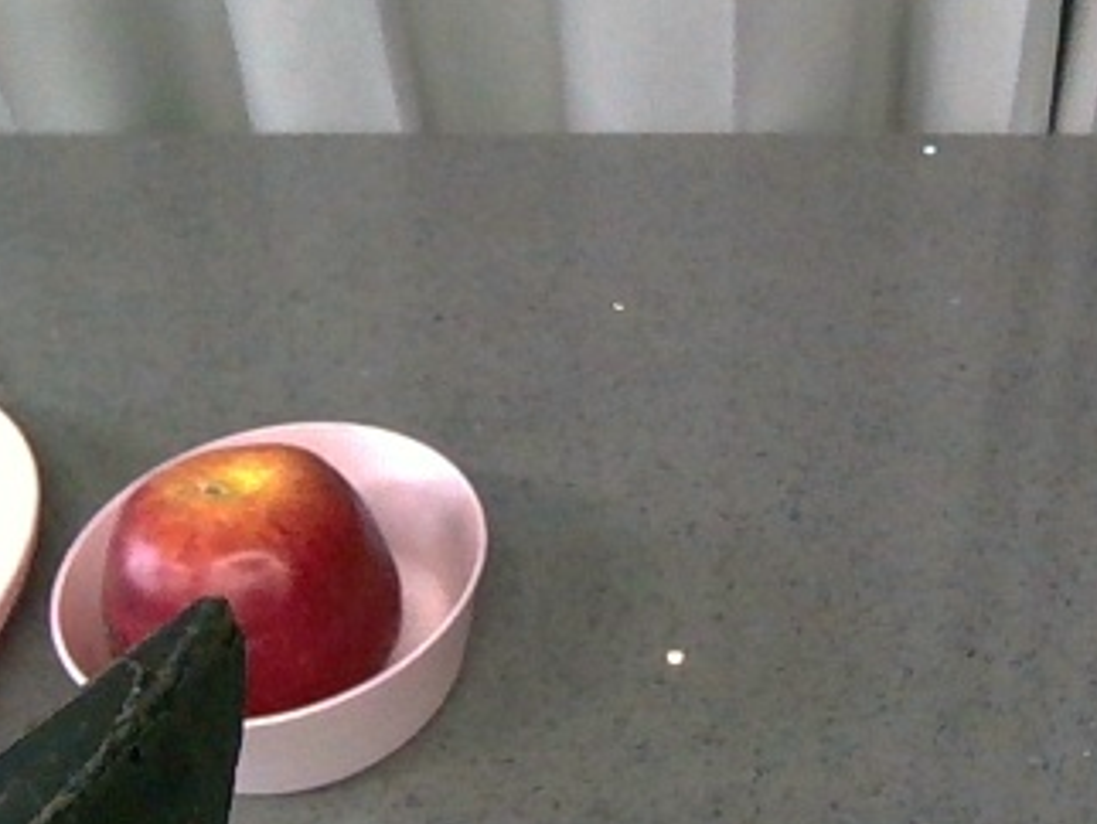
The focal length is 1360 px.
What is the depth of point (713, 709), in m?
0.394
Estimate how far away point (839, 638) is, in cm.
41.8
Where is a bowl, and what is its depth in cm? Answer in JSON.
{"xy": [430, 519], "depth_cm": 42.0}
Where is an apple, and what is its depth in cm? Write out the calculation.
Position in the image: (257, 522)
Edge pixels: (107, 619), (379, 541)
Span in pixels = sqrt((379 - 107)^2 + (619 - 541)^2) = 283 px
Physical span ≈ 7.2 cm
Depth = focal length * physical span / span in pixels = 1360 * 7.2 / 283 = 34.6 cm
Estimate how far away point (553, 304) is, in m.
0.582
